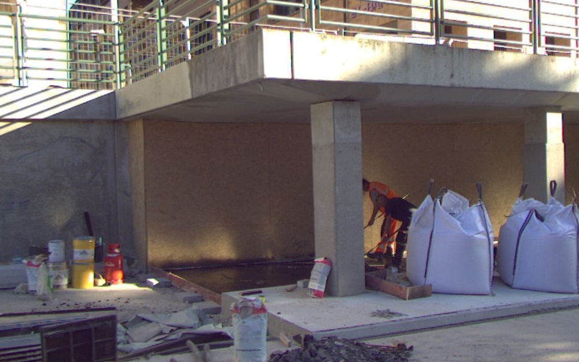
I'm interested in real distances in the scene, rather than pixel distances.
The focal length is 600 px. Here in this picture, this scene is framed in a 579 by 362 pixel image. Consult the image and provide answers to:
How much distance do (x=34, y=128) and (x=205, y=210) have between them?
10.6ft

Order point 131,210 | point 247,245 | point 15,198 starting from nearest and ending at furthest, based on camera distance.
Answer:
point 15,198 → point 131,210 → point 247,245

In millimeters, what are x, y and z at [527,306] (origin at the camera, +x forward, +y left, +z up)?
(7719, -2953, -1505)

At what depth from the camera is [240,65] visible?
21.8ft

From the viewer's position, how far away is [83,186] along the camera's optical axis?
10371mm

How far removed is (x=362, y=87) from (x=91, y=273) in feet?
16.4

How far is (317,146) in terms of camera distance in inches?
294

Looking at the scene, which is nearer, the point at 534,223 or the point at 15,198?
the point at 534,223

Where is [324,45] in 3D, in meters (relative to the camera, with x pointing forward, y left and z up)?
(6.81, -0.38, 1.47)

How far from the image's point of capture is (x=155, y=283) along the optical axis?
357 inches

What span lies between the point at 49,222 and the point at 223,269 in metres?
3.17

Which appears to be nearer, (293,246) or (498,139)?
(293,246)

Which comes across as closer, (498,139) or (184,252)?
(184,252)

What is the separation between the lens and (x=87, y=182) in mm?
10383

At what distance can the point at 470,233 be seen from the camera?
771cm

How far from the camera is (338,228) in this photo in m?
7.41

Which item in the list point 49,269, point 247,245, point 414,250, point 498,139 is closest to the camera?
point 414,250

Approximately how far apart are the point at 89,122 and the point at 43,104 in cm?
84

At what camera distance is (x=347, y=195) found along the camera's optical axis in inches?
296

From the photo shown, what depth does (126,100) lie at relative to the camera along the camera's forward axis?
9.88 meters

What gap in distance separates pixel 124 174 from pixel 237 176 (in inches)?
81.4

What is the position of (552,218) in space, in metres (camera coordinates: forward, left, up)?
(8.21, -3.47, -0.48)

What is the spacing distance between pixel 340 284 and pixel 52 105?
5.82 m
